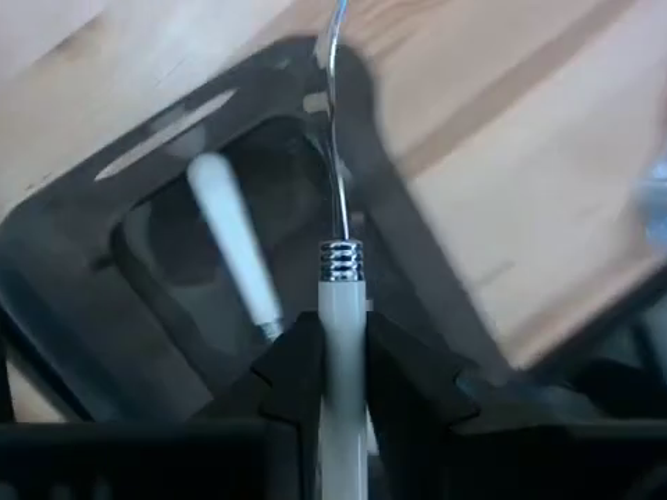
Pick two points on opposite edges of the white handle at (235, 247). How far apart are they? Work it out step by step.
Physical size ≈ 1.7 cm
Edges: (223, 252), (257, 239)
Apparent size = √((257 − 223)² + (252 − 239)²) = 36 px
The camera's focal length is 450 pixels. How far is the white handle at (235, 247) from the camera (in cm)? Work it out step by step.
Depth = focal length × physical size / apparent size = 450 × 1.7 / 36 = 21.2 cm
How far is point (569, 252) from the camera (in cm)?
24.9
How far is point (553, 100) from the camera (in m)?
0.235
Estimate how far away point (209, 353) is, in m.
0.231
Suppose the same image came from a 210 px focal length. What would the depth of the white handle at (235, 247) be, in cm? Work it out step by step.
Depth = focal length × physical size / apparent size = 210 × 1.7 / 36 = 9.9 cm
